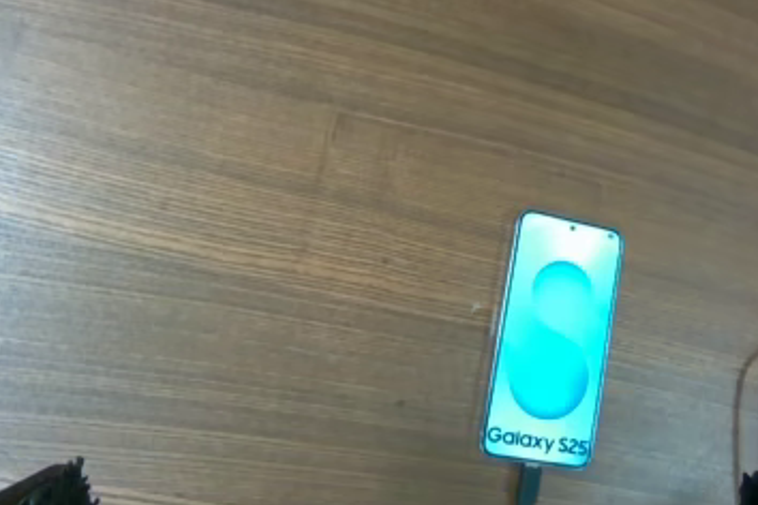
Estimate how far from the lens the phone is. Somewhere near 16.4 inches.
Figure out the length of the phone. I'd say 5.7 inches.
